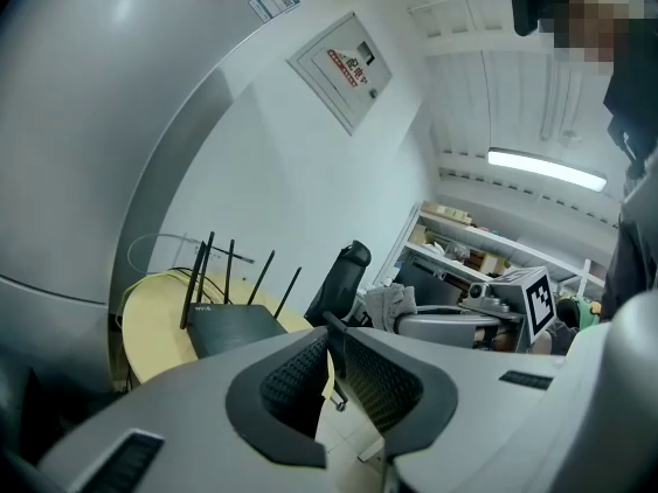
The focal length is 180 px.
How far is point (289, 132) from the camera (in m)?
0.67
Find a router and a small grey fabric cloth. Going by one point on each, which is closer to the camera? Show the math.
Router: pixel (217, 326), depth ≈ 33.0 cm
Small grey fabric cloth: pixel (392, 301), depth ≈ 16.4 cm
Depths: 16.4 < 33.0
Answer: small grey fabric cloth
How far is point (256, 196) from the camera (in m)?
0.68
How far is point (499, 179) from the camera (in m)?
1.97
